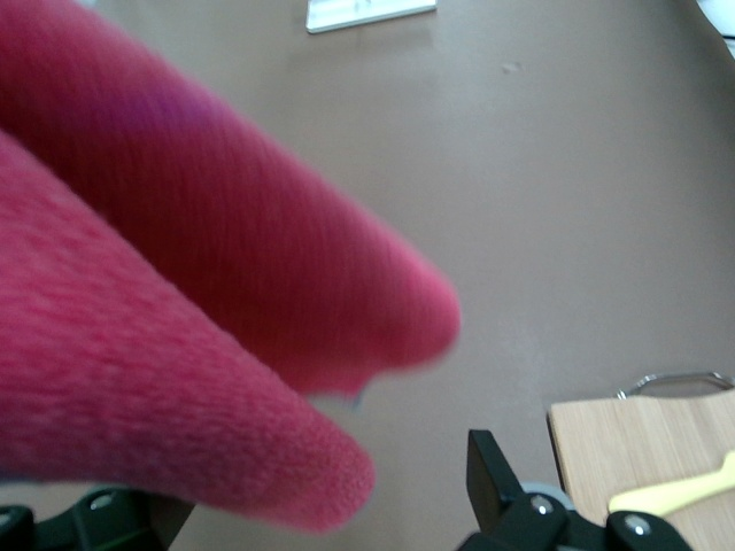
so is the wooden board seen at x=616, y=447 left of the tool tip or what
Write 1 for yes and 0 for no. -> 0
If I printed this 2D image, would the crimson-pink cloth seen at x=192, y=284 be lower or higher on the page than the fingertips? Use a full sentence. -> In the 2D image, the crimson-pink cloth seen at x=192, y=284 appears higher than the fingertips.
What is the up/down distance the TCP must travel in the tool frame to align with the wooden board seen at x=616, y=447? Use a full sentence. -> In the wrist view, the vertical jog that puts the tool tip in line with the wooden board seen at x=616, y=447 is 10.8 centimetres down.
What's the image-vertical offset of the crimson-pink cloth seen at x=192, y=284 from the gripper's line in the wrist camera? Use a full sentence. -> Aligning the fingers with the crimson-pink cloth seen at x=192, y=284, as seen in the wrist camera, takes a vertical move of 6.1 centimetres up.
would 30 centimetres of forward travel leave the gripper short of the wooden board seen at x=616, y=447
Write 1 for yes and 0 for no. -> 0
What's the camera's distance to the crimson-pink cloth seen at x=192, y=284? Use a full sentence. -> The crimson-pink cloth seen at x=192, y=284 lies at roughly 12.9 centimetres from the camera.
